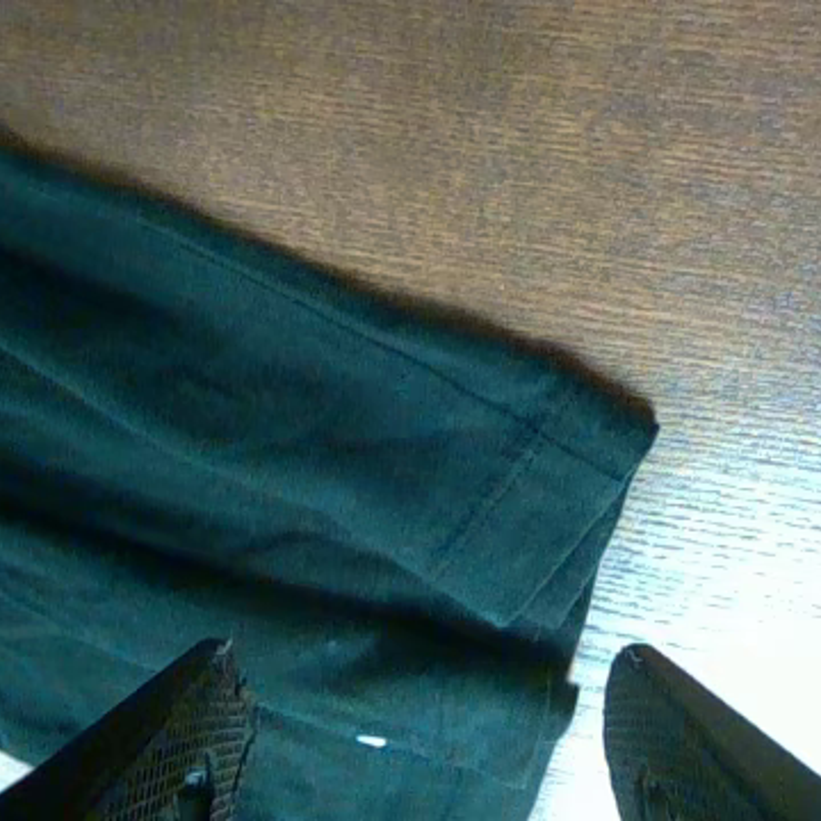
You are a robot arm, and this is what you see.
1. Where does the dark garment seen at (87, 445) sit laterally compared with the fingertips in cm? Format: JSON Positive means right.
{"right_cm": -9.4}
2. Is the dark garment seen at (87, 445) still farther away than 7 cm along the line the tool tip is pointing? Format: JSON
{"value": true}
